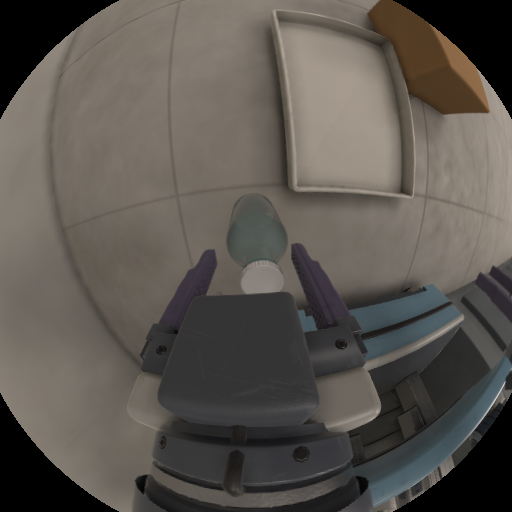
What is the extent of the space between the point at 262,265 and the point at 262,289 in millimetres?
25

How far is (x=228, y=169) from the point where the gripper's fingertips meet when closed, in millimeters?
197

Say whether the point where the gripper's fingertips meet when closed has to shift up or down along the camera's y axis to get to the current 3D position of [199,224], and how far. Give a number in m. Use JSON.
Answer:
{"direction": "up", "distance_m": 0.060}

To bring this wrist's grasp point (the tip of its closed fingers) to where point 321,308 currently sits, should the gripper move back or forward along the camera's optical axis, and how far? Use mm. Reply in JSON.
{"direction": "back", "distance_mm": 84}

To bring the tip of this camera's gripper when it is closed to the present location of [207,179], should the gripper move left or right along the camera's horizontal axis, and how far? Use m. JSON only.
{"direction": "left", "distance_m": 0.086}

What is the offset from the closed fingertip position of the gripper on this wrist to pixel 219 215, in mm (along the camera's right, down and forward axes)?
(-67, -75, 154)

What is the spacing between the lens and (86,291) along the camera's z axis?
1.394ft

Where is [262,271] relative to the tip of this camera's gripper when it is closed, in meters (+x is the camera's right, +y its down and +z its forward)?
(0.008, 0.014, -0.028)

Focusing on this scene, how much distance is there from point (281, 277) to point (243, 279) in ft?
0.104

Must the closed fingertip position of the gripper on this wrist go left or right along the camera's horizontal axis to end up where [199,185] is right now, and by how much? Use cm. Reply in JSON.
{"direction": "left", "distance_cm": 10.3}

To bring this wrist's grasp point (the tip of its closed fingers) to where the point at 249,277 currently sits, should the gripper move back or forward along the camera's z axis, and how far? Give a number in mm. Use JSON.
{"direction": "back", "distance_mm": 25}

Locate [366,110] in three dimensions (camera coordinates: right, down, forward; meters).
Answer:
(0.218, -0.288, 0.210)

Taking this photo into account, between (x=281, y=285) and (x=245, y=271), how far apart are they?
1.34 inches

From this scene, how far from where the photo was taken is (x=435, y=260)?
370 mm

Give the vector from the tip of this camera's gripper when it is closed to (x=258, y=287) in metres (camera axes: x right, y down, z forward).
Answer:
(0.005, 0.029, -0.019)

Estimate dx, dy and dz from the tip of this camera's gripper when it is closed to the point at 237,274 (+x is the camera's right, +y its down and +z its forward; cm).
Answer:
(-3.8, 4.3, 21.3)

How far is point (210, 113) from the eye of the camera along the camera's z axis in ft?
0.767

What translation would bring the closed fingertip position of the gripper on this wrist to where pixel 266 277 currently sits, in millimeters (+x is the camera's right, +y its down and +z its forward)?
(11, 20, -25)

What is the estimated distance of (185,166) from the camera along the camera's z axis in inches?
10.95

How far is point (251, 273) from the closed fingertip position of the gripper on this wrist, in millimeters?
32
